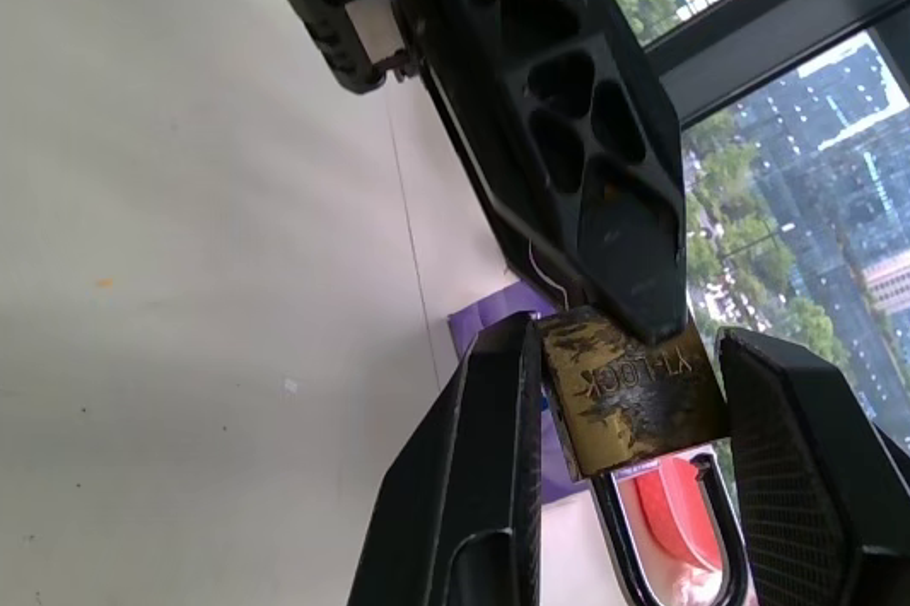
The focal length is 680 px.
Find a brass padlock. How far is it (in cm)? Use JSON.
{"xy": [635, 390], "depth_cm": 9.6}
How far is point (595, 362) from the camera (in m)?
0.097
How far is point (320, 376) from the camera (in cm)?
25.5
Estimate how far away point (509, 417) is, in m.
0.071
